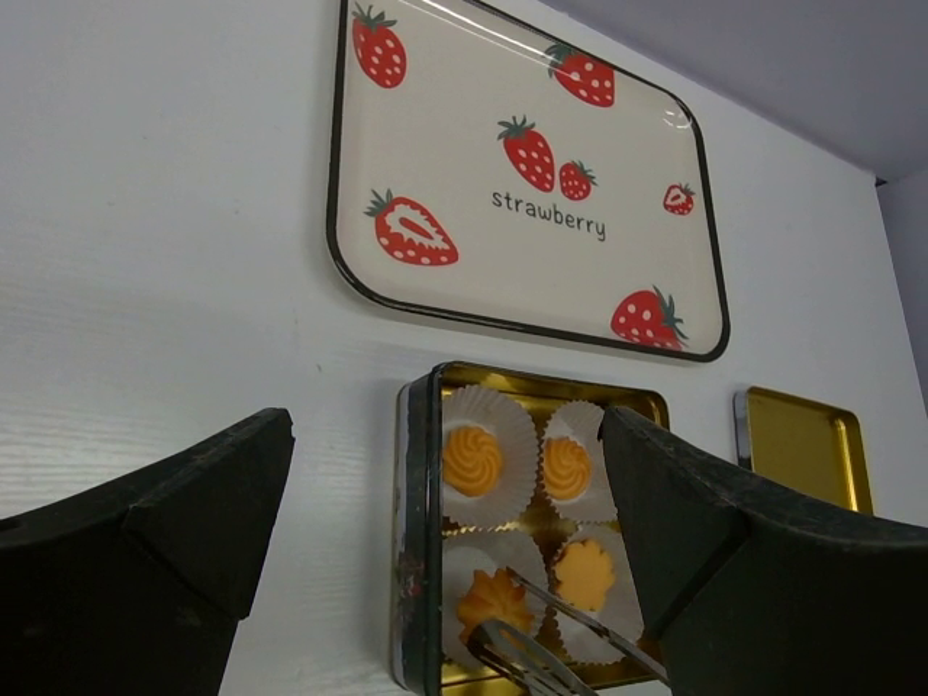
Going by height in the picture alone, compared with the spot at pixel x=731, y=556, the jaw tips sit higher.
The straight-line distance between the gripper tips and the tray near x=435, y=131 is 12 in.
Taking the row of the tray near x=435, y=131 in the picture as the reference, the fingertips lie below it.
